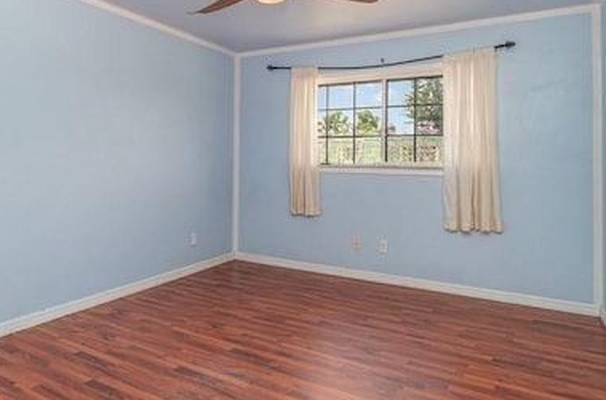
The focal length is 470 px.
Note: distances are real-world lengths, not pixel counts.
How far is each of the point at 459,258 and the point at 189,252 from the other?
2.52 metres

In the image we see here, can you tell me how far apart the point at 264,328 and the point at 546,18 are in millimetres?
3334

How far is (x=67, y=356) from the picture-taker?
8.81ft

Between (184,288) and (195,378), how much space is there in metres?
1.71

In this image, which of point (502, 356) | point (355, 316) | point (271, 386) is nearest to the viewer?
point (271, 386)

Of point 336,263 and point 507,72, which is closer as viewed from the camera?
point 507,72

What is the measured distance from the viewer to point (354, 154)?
16.0ft

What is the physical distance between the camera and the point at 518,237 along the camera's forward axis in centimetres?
424

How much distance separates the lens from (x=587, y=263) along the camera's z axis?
4.08 metres

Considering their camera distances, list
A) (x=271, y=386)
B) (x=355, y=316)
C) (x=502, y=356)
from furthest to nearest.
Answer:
(x=355, y=316)
(x=502, y=356)
(x=271, y=386)

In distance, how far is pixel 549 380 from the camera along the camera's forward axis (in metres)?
2.82

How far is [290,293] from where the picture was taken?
4208 millimetres

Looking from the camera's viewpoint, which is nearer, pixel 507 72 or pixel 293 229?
pixel 507 72

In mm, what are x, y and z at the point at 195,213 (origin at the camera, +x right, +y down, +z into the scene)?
(-1122, 133, 4733)

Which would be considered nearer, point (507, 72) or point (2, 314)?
point (2, 314)

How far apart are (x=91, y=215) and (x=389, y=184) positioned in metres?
2.74

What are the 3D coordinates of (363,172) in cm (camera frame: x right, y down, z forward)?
(57, -30, 474)

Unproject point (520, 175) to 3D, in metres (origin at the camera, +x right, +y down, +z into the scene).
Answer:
(1.77, -0.23, 4.19)

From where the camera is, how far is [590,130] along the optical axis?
3.96 metres

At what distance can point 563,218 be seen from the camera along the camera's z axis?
411cm

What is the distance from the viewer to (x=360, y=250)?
189 inches

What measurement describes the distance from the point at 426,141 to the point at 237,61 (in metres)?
2.27

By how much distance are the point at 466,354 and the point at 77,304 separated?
269cm
